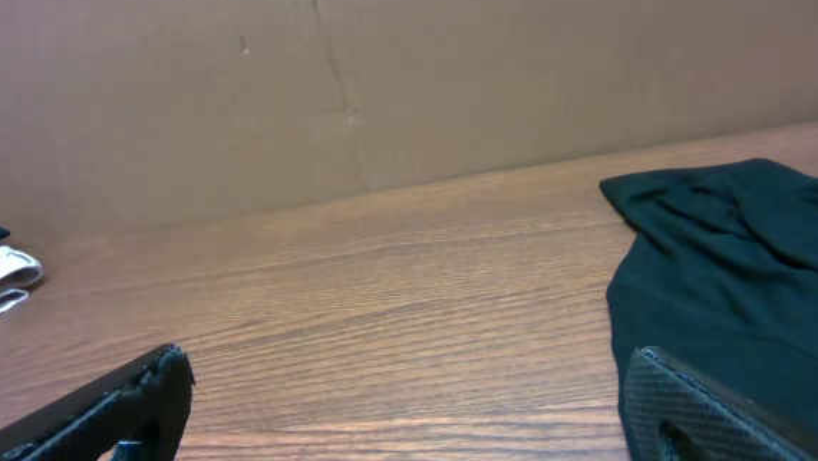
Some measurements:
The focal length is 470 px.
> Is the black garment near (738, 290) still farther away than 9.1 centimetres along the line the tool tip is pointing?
yes
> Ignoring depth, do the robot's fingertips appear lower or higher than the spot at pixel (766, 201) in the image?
lower
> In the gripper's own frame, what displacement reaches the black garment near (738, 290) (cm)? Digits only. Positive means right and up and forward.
[23.7, -12.6, 20.6]
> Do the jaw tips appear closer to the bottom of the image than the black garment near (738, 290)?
yes
